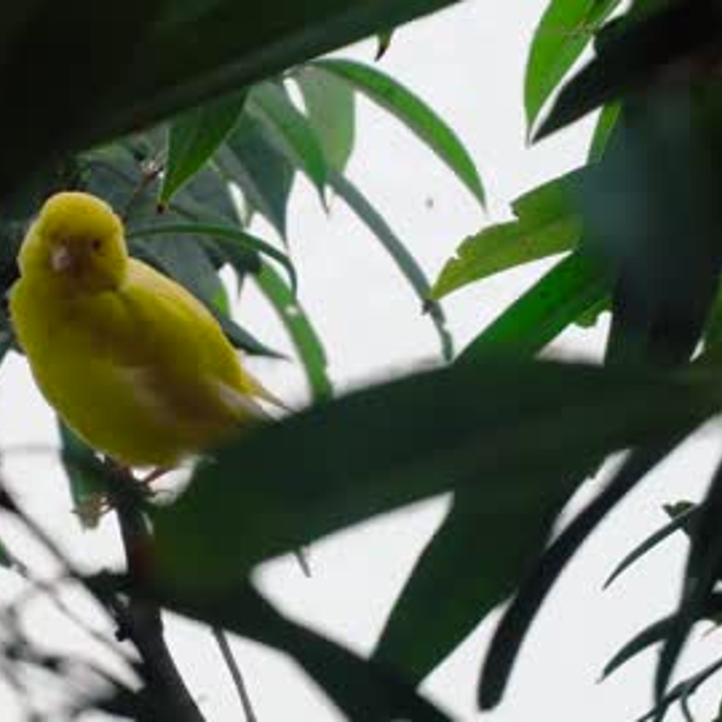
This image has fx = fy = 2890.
The distance from the camera to the green leaf at column 413, row 453 comes out to 61.3 centimeters.
